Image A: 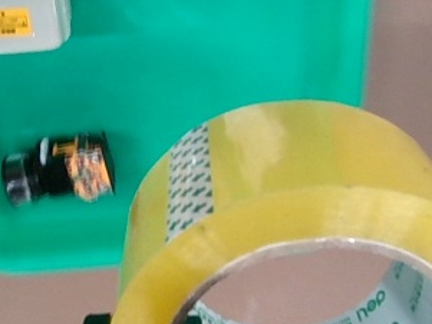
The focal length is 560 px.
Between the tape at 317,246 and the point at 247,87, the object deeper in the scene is the point at 247,87.
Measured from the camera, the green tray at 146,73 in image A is 34.2 centimetres away.
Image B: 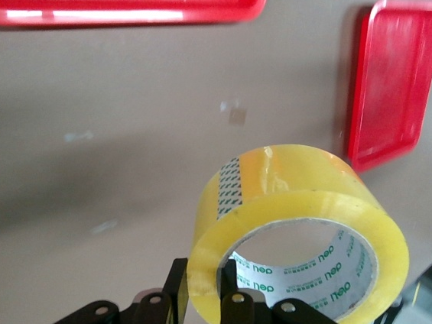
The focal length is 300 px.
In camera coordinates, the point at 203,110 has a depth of 43.1 centimetres.
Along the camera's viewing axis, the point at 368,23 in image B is 50.8 centimetres out.
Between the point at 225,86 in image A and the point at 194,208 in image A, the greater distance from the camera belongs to the point at 225,86 in image A.
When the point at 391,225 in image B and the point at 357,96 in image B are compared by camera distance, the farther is the point at 357,96 in image B.
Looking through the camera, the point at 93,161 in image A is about 34.1 centimetres away.
